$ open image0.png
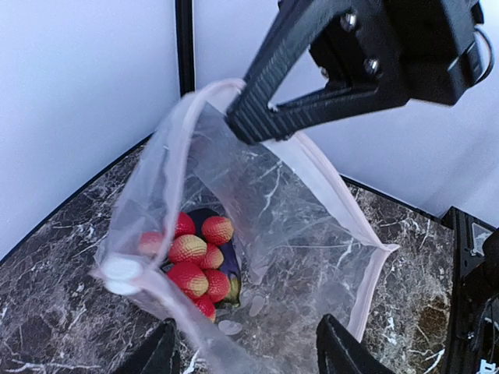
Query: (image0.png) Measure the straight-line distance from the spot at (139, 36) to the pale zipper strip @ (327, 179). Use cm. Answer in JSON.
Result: {"value_cm": 54.5}
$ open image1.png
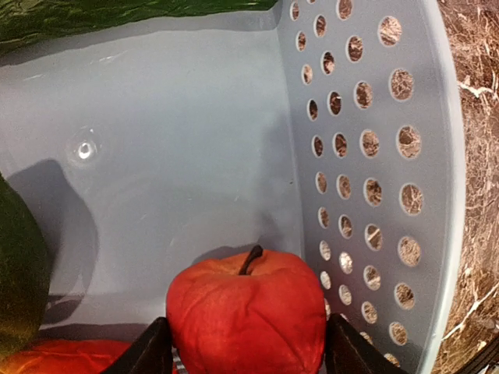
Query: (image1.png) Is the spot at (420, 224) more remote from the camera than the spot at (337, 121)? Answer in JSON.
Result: {"value": false}
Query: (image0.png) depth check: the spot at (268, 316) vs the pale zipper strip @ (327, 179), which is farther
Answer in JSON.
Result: {"value": "spot at (268, 316)"}
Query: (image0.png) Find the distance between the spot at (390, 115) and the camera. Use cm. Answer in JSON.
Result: {"value_cm": 46.8}
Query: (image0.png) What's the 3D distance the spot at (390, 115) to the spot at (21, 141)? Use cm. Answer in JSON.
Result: {"value_cm": 68.9}
